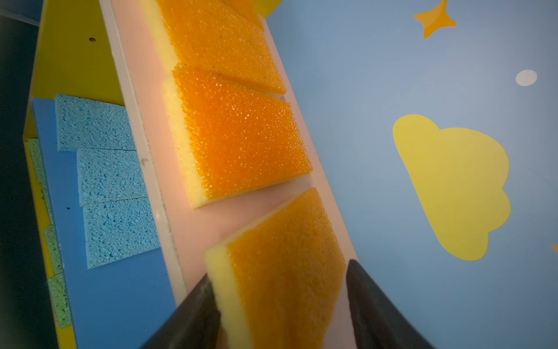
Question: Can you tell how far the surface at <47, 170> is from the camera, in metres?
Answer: 0.251

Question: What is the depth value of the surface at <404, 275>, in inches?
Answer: 15.4

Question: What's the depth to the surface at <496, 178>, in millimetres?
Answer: 311

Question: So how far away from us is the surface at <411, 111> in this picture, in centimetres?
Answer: 36.7

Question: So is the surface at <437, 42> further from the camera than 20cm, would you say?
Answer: yes

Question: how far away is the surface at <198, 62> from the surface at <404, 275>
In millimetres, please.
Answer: 484

